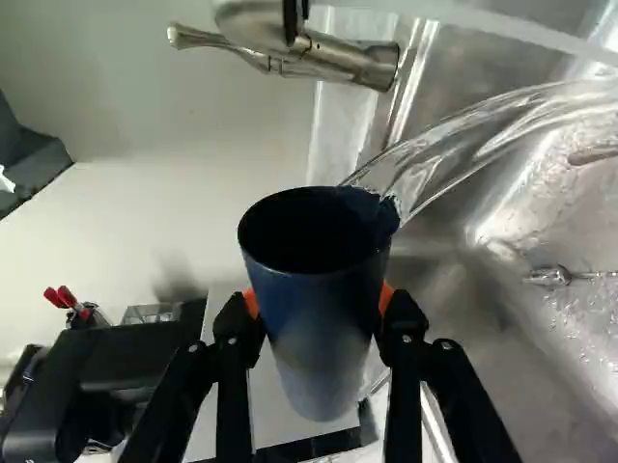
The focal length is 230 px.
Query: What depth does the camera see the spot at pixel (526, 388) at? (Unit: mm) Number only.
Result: 256
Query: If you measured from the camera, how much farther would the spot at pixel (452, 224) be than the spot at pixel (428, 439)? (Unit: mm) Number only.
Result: 155
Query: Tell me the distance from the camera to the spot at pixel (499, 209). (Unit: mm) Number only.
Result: 372
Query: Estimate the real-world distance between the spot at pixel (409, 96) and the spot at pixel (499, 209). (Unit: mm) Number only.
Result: 237
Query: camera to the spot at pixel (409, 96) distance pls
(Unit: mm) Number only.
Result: 294
